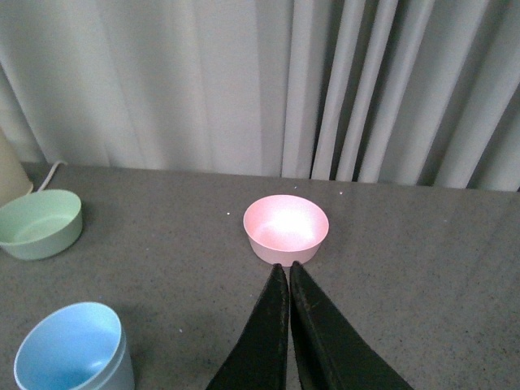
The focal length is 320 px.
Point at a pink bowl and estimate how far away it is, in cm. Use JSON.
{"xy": [286, 227], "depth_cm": 50.3}
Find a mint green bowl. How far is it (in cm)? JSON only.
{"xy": [41, 223], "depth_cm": 50.6}
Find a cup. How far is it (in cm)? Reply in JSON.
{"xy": [76, 349], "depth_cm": 29.5}
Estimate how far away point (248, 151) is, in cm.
60.5
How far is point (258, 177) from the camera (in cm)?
62.2
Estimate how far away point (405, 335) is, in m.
0.36
